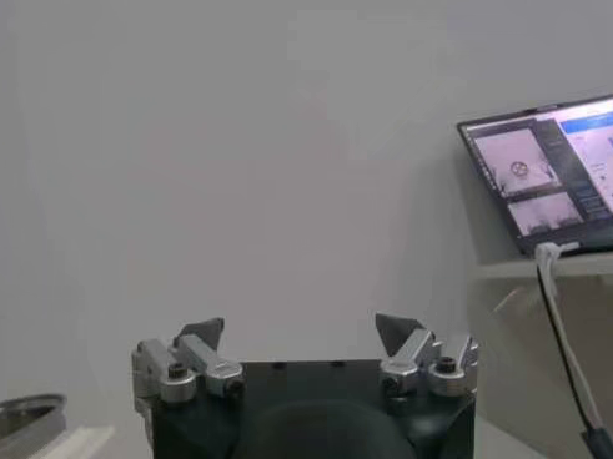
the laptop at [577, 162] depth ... 70.8 cm
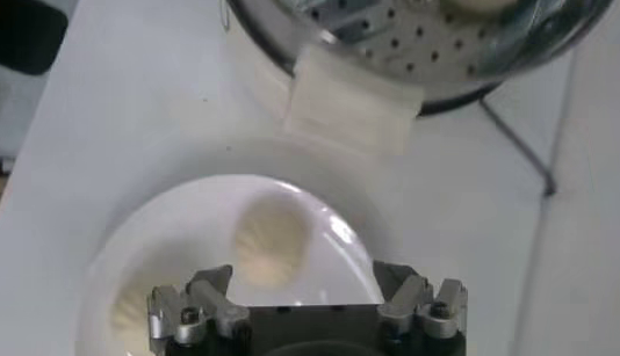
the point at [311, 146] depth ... 44.2 cm
